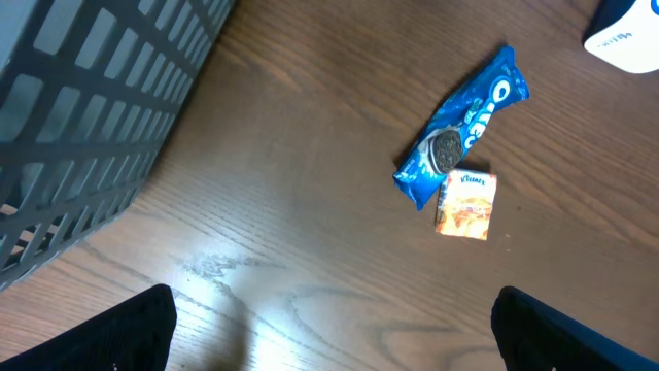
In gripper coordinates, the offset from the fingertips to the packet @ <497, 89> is 16.9 centimeters right, 1.2 centimeters up and 27.7 centimeters forward.
